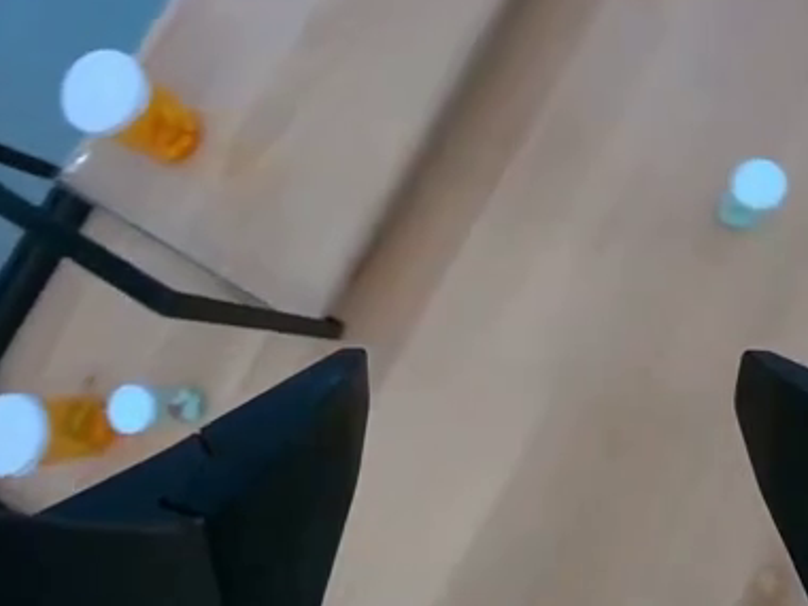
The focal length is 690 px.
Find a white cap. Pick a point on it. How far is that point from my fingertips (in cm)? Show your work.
Where the fingertips would meet: at (550, 394), depth ≈ 11.0 cm
White cap: at (105, 88), depth ≈ 36.0 cm
Forward = object depth - fingertip depth = 36.0 - 11.0 = 25.0 cm
Right of the fingertips ≈ -21.1 cm
Down from the fingertips ≈ -11.7 cm
Distance = √(forward² + right² + down²) = √(25.0² + (-21.1)² + (-11.7)²) = 34.7 cm
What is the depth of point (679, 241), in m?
0.414
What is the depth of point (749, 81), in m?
0.423
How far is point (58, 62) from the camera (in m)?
1.503
